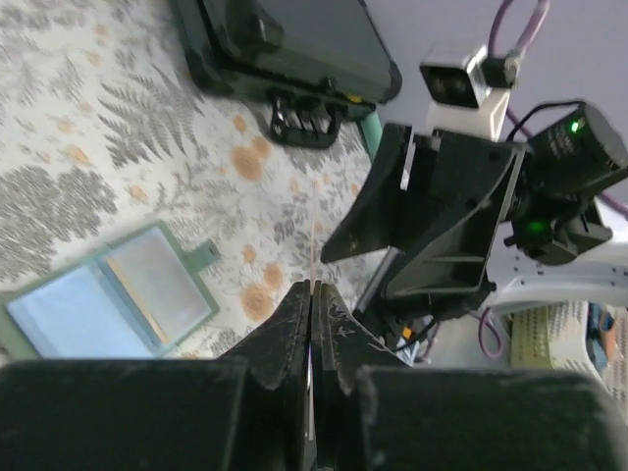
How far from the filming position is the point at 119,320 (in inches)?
13.08

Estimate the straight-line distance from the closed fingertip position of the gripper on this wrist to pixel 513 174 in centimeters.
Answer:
19.2

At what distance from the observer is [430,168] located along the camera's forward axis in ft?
1.06

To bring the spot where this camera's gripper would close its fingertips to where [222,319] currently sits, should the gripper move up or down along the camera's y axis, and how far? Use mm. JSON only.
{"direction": "down", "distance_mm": 62}

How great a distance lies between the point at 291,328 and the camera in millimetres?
97

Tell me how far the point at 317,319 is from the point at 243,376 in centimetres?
7.0

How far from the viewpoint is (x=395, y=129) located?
322 mm

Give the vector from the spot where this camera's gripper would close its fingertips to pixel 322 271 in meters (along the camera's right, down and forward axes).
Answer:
(0.011, 0.026, 0.395)

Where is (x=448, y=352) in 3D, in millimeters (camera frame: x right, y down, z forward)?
(227, 197, 701)

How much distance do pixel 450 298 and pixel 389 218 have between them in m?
0.23

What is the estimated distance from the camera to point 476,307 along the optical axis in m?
0.52

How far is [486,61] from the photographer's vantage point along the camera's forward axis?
0.917 feet

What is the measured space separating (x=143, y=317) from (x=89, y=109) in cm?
19.9

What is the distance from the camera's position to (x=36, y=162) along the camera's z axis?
34.0 centimetres

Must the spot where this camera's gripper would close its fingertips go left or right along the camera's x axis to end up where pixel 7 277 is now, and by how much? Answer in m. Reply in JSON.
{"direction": "left", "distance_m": 0.217}

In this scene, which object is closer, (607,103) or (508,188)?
(508,188)

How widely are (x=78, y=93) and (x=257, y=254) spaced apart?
0.23m

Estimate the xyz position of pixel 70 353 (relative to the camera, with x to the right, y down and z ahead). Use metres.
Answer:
(-0.173, 0.084, 0.299)

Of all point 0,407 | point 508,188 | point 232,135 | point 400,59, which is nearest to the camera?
point 0,407

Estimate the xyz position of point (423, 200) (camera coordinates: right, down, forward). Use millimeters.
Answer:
(84, -27, 324)

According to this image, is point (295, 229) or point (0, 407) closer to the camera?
point (0, 407)

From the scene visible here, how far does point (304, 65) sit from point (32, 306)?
378 millimetres

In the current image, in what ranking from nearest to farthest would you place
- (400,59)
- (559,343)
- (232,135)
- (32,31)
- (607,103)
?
(32,31), (232,135), (607,103), (400,59), (559,343)

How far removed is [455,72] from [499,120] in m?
0.05

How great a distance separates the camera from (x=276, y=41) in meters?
0.45

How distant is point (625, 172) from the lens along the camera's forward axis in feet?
1.03

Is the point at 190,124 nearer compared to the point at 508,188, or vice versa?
the point at 508,188
